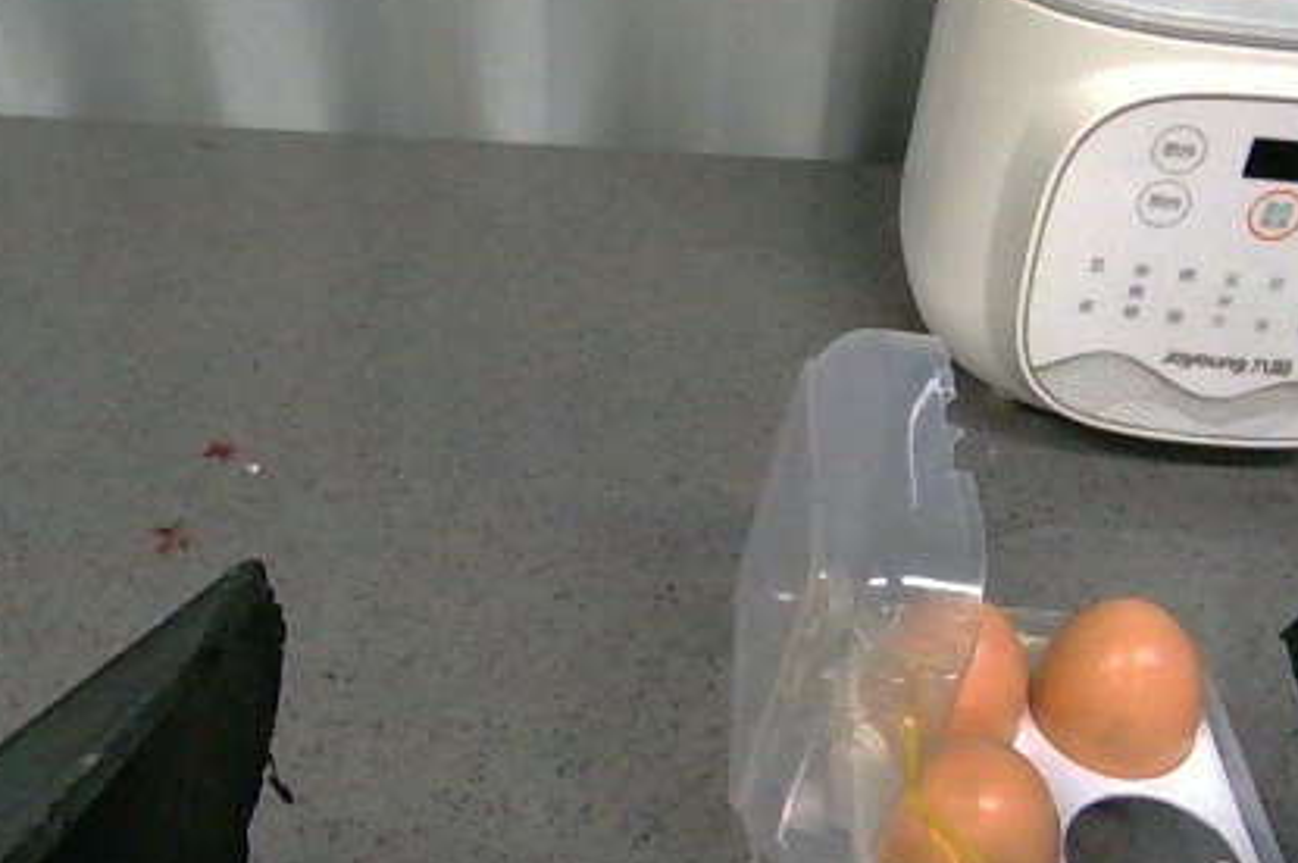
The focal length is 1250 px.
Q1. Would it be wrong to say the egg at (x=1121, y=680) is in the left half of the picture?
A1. yes

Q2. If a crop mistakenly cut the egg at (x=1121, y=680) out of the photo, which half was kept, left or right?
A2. left

